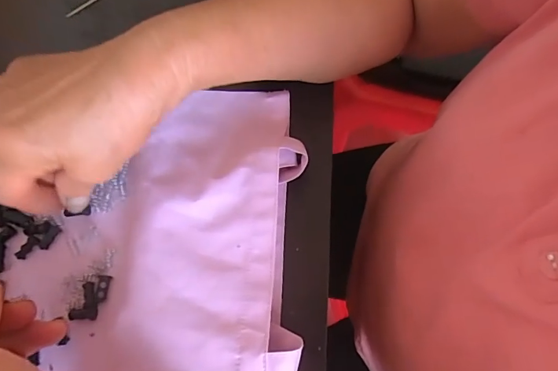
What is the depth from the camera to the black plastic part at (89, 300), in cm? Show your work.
Edge pixels: (102, 274), (80, 321)
Physical size across the view ≈ 3.3 cm
Size in pixels = √((102 - 80)² + (321 - 274)²) = 52 px
Focal length ≈ 410 px
Distance = focal length × physical size / size in pixels = 410 × 3.3 / 52 = 26.0 cm
